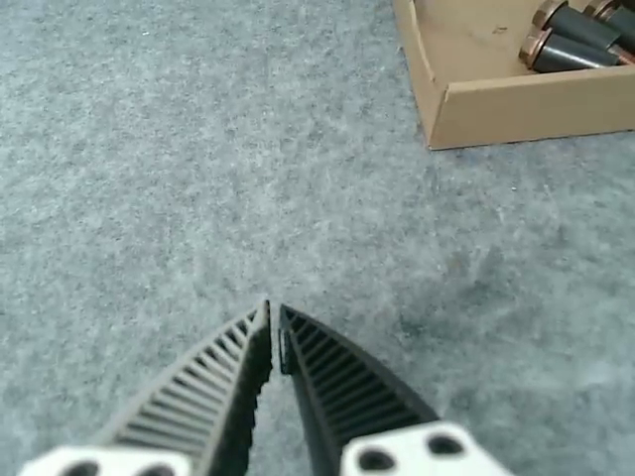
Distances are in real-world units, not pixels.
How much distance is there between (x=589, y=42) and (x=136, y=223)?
0.823ft

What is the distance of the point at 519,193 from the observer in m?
0.22

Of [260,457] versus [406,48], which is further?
[406,48]

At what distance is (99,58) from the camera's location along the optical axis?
0.867 feet

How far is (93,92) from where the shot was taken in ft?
0.84

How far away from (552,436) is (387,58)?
0.671 feet

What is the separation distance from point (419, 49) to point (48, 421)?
9.59 inches

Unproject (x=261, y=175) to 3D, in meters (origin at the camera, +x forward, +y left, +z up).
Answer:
(0.231, 0.025, 0.032)

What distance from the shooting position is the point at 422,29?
268 millimetres

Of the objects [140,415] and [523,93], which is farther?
[523,93]

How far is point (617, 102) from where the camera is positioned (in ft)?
0.70

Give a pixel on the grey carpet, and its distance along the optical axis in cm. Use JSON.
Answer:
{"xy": [198, 148], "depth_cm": 23.9}

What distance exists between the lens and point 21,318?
0.686 ft

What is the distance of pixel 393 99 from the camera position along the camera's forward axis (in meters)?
0.25

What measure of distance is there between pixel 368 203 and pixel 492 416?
0.11 m

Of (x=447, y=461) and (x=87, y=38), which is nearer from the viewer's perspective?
(x=447, y=461)

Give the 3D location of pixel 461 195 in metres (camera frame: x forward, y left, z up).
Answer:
(0.223, -0.076, 0.020)

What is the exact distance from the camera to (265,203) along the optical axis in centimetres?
22.5
